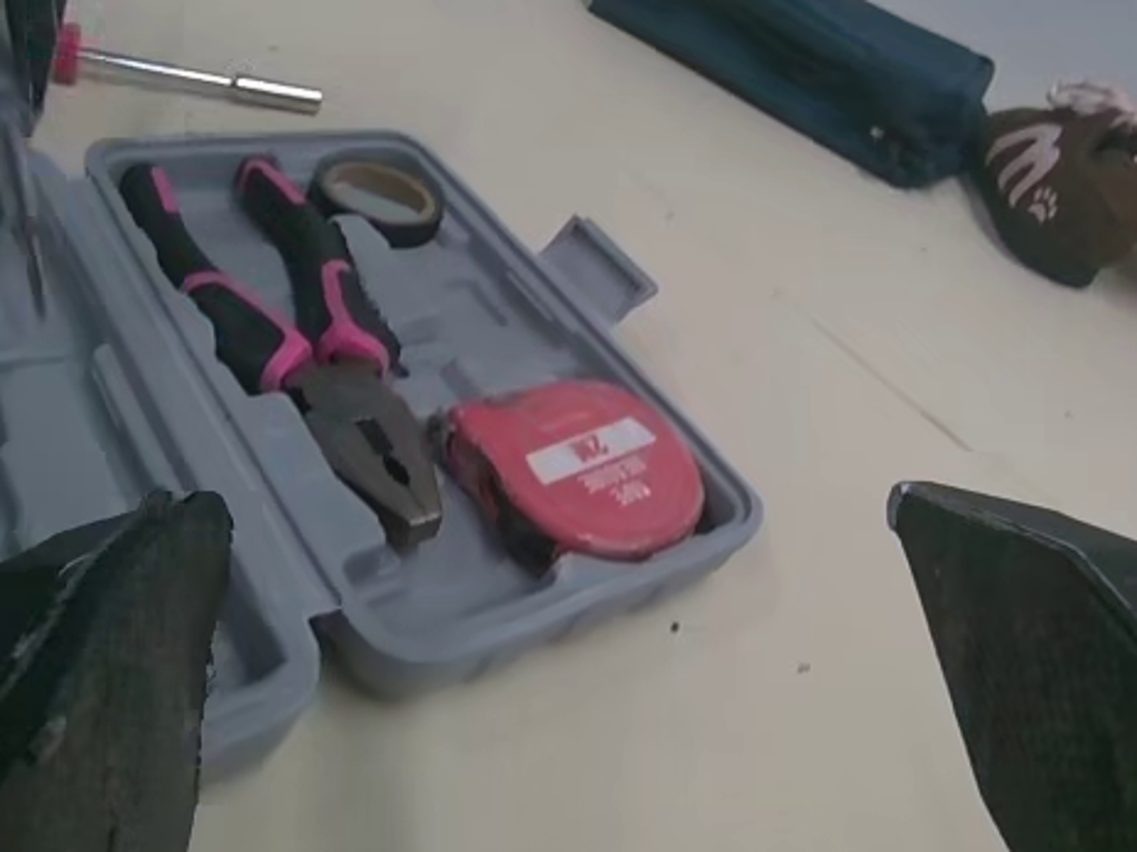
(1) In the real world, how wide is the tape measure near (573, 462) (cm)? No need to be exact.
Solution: Approximately 6cm.
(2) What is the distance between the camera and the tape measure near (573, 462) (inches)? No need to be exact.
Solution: Depth: 10in.
